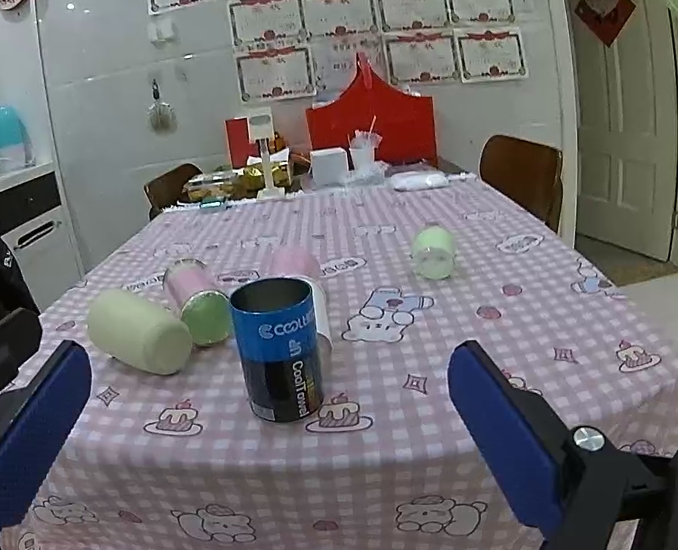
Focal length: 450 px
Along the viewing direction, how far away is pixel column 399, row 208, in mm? I'd estimate 928 millimeters.
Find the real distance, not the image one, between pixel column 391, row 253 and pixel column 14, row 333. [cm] 61.5 centimeters
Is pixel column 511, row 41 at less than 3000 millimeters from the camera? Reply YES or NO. YES.
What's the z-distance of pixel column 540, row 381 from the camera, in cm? Looks like 37.7 centimeters.
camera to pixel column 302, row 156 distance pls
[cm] Estimated at 146.6 centimeters.
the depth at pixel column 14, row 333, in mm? The camera is 124 millimeters from pixel column 14, row 333.
